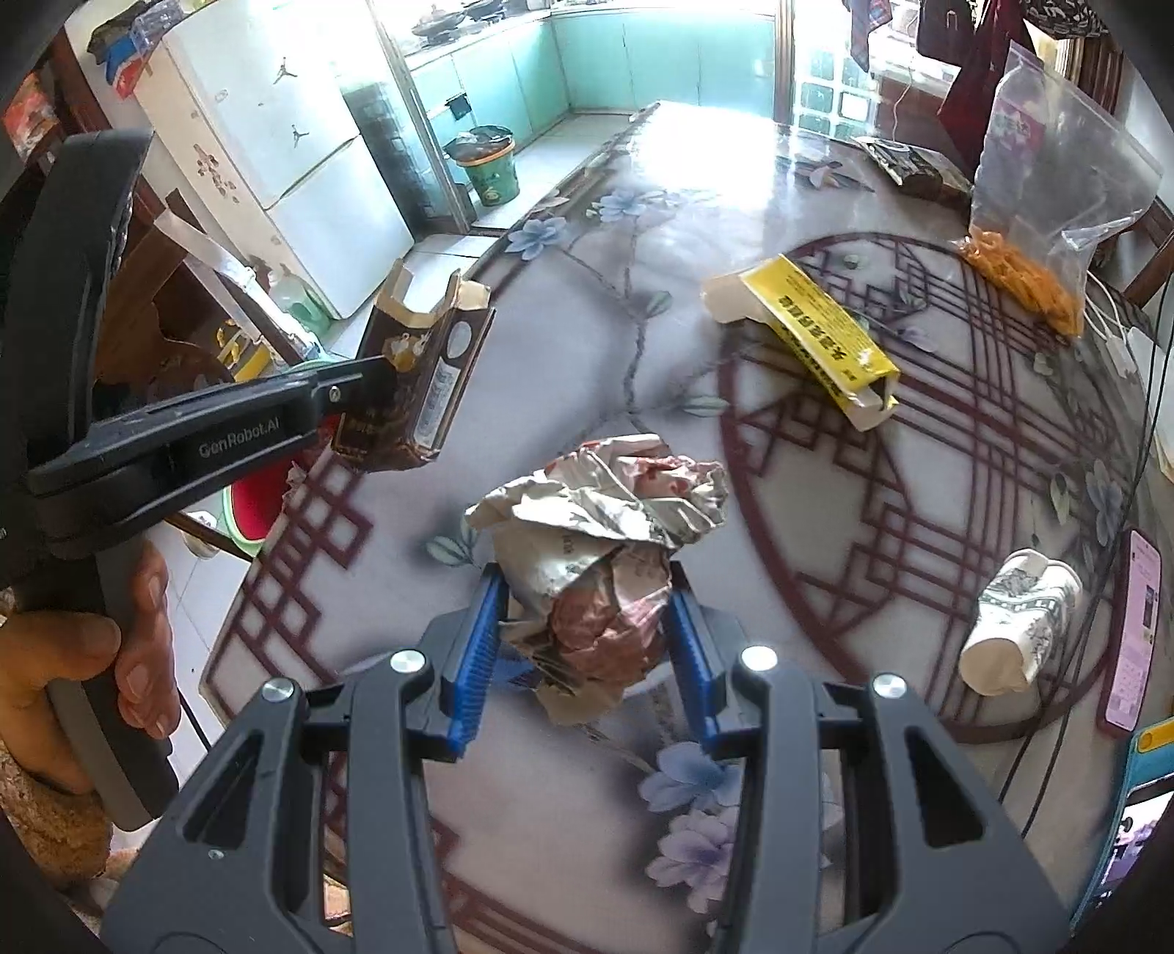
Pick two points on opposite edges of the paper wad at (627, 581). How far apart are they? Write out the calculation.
Real size ~ 5.8 cm
Endpoints: (563, 456), (663, 652)
Apparent size = sqrt((663 - 563)**2 + (652 - 456)**2) = 220 px
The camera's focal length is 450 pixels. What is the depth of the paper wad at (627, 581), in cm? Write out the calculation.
Distance = focal length * real size / apparent size = 450 * 5.8 / 220 = 11.9 cm
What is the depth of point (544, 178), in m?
1.833
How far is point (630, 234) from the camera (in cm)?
35.9
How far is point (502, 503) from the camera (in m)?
0.122
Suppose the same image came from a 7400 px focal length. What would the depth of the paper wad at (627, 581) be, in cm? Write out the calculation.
Distance = focal length * real size / apparent size = 7400 * 5.8 / 220 = 195.1 cm
